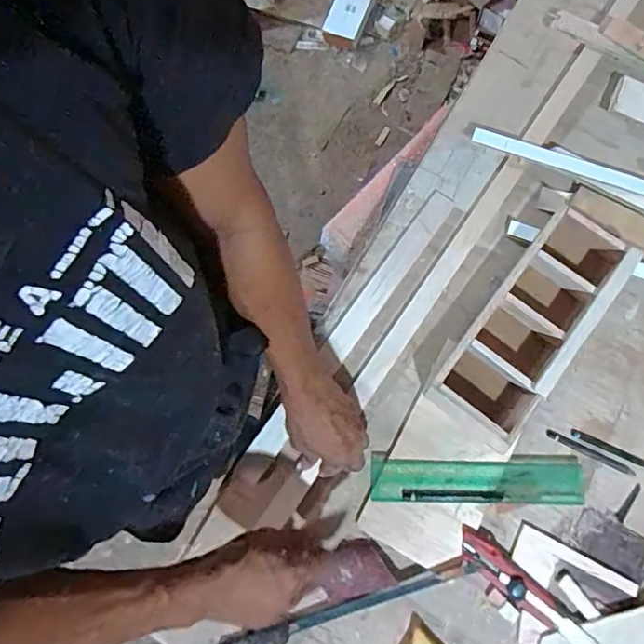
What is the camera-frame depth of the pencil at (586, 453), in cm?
64.8
